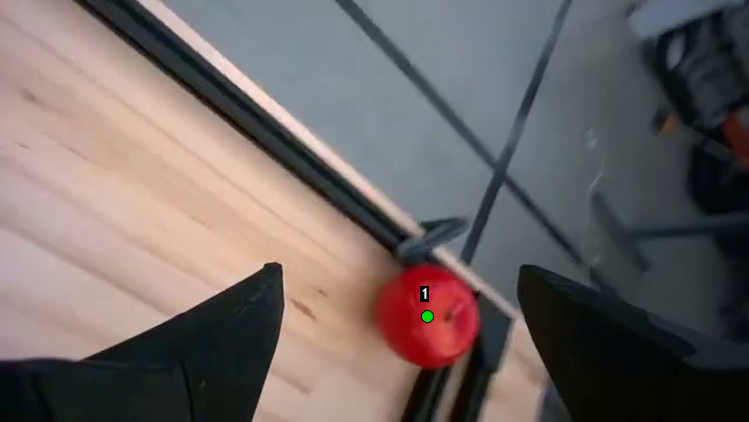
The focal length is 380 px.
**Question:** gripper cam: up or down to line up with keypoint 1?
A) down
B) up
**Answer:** A) down

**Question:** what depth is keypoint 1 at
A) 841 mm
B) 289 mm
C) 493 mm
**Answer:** B) 289 mm

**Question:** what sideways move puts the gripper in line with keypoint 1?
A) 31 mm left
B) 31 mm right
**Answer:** B) 31 mm right

